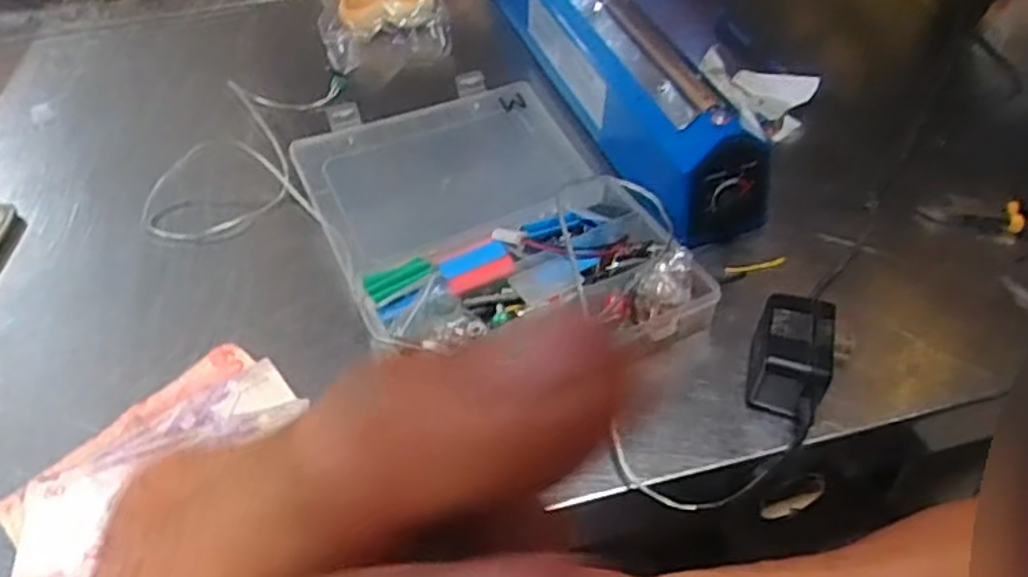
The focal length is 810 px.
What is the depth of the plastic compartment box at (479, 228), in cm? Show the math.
Opposite edges: (292, 145), (711, 319)
Physical size ≈ 31.1 cm
Size in pixels = √((711 - 292)² + (319 - 145)²) = 454 px
Depth = focal length · physical size / size in pixels = 810 · 31.1 / 454 = 55.5 cm
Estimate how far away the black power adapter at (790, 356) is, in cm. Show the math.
Opposite edges: (790, 294), (790, 419)
Physical size ≈ 7.1 cm
Size in pixels = 419 - 294 = 125 px
Depth = focal length · physical size / size in pixels = 810 · 7.1 / 125 = 46.0 cm
